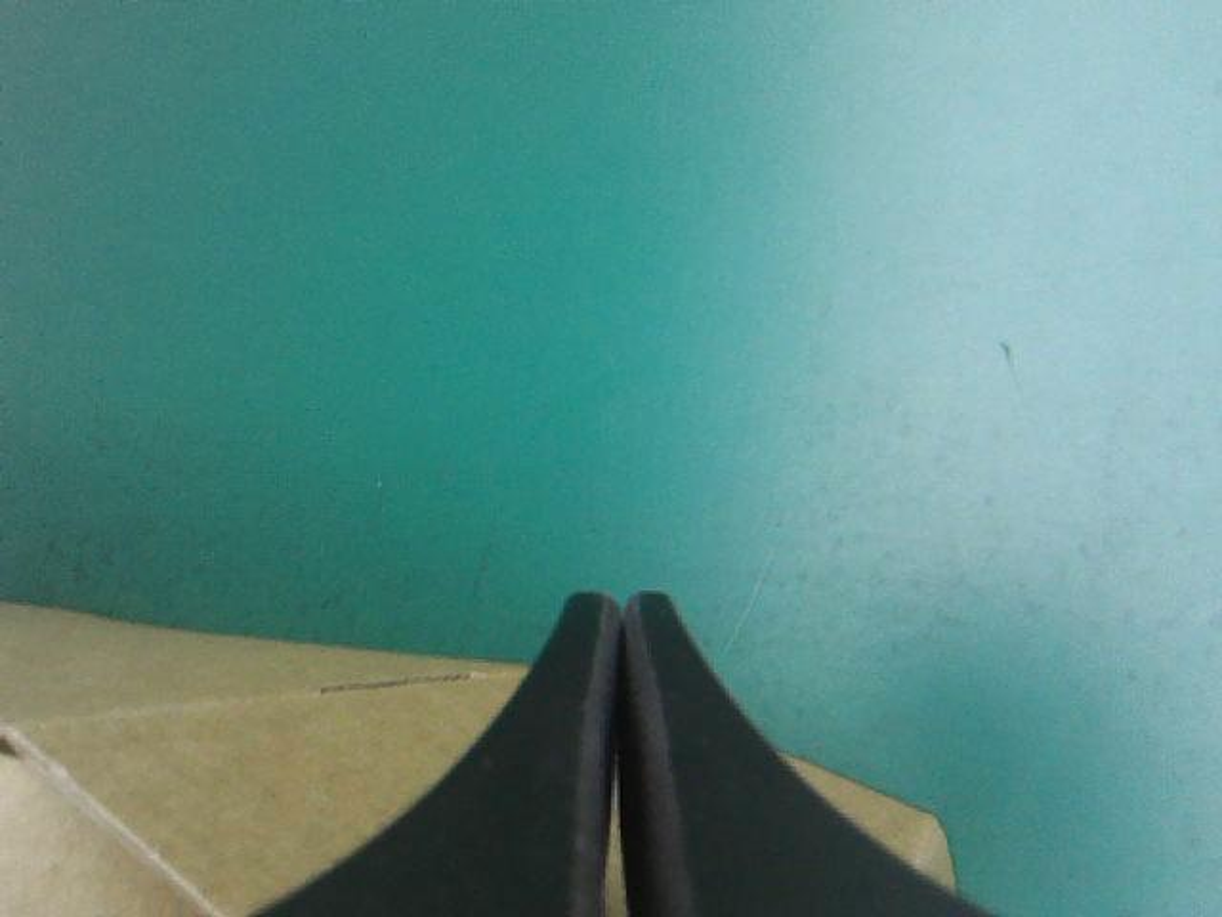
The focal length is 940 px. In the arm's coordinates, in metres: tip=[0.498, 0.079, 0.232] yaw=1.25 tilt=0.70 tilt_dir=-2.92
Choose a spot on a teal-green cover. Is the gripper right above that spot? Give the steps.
Teal-green cover: at (426, 319)
Spot straight below the gripper: (831, 648)
Offset right in the picture ≈ -0.137 m
Offset up in the picture ≈ 0.107 m
Picture right, in the arm's axes = (cos(yaw), sin(yaw)) = (cos(1.25), sin(1.25)) = (0.315, 0.949)
Picture up, in the arm's axes = (-sin(yaw), cos(yaw)) = (-0.949, 0.315)
Move = offset right * picture right + offset up * picture up = -0.137 * (0.315, 0.949) + 0.107 * (-0.949, 0.315) = (-0.145, -0.096) m
Target = tip + move = (0.498, 0.079) + (-0.145, -0.096) = (0.353, -0.017) m
Distance to move = sqrt((-0.145)^2 + (-0.096)^2) = 0.174 m
Lined up (within 0.02 m)? 0.174 >= 0.02, so no
